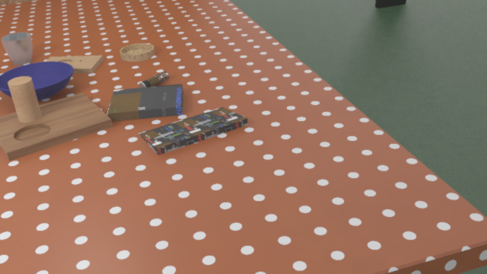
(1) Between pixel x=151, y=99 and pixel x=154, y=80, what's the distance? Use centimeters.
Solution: About 7.0 centimeters
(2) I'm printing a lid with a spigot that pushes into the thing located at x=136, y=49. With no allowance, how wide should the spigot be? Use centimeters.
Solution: About 5.3 centimeters
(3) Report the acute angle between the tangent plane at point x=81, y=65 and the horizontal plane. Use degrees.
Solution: About 1 deg
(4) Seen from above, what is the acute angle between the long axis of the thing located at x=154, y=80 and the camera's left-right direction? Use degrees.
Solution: About 54 deg
